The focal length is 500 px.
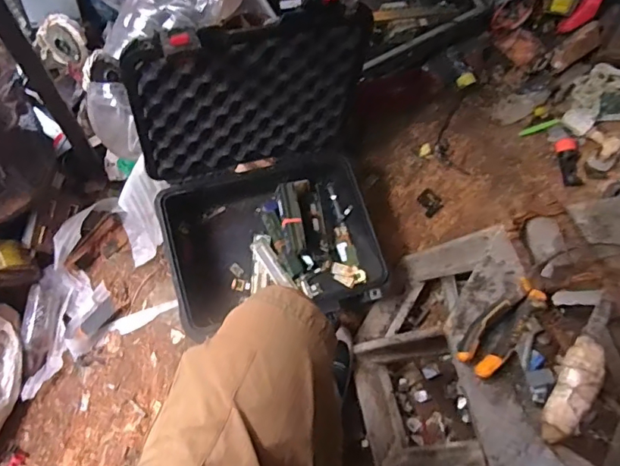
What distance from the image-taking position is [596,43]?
112.3 cm

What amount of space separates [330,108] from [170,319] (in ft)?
1.563

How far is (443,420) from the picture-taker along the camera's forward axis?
905 millimetres

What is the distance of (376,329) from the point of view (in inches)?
36.95

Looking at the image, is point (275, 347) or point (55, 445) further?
point (55, 445)

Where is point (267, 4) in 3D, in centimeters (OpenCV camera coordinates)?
(-9.6, -49.5, 106.6)

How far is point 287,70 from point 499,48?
63.8 centimetres

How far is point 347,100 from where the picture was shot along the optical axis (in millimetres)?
857

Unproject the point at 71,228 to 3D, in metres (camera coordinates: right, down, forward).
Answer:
(-0.450, -0.009, 0.890)

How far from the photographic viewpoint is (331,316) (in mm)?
856

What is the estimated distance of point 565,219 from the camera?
650 millimetres

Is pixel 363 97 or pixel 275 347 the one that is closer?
pixel 275 347

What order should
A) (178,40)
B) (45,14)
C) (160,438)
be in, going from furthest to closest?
(45,14) > (178,40) > (160,438)

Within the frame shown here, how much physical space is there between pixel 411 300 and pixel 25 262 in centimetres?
72.0

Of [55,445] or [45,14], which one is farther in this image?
[45,14]

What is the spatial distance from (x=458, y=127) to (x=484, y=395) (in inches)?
27.16

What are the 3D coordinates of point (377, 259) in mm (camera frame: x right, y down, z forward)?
(121, 48, 947)

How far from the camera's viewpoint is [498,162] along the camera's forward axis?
3.607ft

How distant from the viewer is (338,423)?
1.729ft

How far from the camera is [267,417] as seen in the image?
0.443 meters

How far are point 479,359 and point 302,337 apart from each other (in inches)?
9.20

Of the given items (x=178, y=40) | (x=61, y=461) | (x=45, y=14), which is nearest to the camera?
(x=178, y=40)

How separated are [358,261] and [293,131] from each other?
279mm
